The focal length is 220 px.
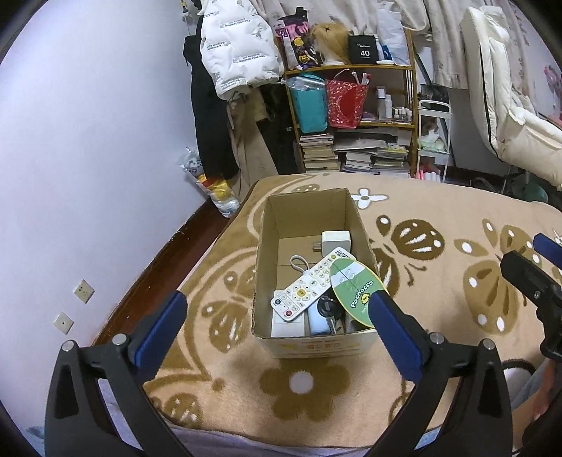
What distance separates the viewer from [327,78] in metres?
0.891

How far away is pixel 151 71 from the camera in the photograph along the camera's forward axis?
30.43 inches

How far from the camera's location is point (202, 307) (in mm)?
372

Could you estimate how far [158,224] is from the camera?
1062mm

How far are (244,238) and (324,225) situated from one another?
189mm

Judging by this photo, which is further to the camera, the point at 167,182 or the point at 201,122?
the point at 167,182

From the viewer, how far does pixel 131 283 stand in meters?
0.920

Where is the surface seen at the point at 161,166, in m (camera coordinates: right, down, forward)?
(-0.624, -0.339, 1.010)

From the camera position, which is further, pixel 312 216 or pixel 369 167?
pixel 369 167

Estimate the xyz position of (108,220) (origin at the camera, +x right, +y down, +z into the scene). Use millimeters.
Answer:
(-787, -44, 776)

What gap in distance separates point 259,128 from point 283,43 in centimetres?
51.0

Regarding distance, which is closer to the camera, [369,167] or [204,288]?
[204,288]

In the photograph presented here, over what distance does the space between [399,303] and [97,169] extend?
1.136 meters

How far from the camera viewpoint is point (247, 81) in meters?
0.706

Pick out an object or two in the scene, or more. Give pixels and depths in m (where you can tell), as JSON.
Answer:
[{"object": "green oval fan", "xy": [355, 288], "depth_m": 0.243}, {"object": "white charger", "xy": [336, 241], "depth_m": 0.352}, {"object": "white jacket", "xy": [239, 46], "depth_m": 0.636}, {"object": "white remote", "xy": [309, 285], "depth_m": 0.301}, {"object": "cardboard box", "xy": [266, 246]}]

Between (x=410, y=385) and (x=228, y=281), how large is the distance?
1.203 feet

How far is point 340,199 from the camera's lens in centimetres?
36.6

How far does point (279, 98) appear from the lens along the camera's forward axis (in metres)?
1.124
